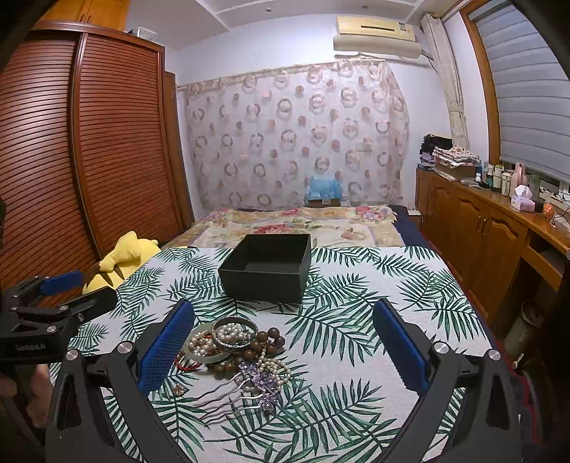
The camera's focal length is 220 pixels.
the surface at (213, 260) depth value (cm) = 47.2
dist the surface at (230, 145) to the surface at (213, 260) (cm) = 198.0
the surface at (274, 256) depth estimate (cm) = 43.1
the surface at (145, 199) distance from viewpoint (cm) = 110.4
